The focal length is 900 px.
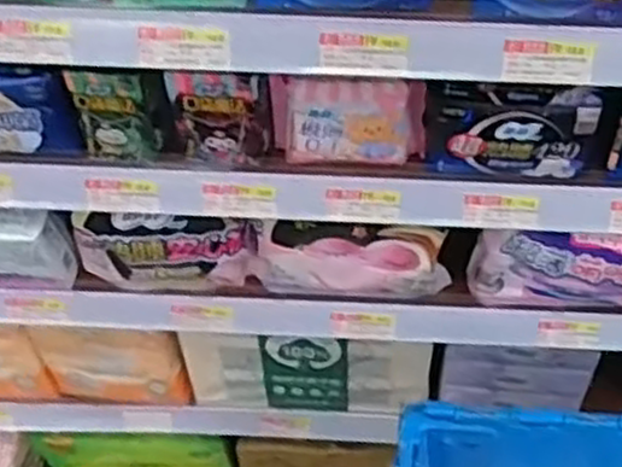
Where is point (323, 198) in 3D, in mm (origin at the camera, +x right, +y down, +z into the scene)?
(11, -31, 782)

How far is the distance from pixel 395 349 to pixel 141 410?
1.212 ft

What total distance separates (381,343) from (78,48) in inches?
19.09

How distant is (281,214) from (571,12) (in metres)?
0.311

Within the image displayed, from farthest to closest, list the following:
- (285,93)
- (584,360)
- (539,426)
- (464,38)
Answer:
(584,360), (539,426), (285,93), (464,38)

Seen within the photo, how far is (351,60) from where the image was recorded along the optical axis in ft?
2.103

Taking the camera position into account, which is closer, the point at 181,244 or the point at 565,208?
the point at 565,208

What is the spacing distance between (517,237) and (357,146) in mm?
178

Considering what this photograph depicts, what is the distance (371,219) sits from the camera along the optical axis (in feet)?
2.570

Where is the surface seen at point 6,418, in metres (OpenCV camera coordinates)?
(-0.397, 0.240, 1.222)

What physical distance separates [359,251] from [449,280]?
0.122m

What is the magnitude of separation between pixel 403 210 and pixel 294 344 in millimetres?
297

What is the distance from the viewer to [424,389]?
42.25 inches

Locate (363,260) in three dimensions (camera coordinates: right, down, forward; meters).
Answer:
(0.051, 0.025, 0.860)

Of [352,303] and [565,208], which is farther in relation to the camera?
[352,303]

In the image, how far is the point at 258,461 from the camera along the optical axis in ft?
4.341

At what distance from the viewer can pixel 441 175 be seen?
2.479 feet

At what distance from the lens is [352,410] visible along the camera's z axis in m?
1.125

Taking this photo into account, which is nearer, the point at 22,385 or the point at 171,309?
the point at 171,309

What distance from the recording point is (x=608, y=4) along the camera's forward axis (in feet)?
1.953

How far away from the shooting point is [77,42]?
657 mm

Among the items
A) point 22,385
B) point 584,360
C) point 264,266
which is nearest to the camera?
point 264,266

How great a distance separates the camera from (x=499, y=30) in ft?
2.021
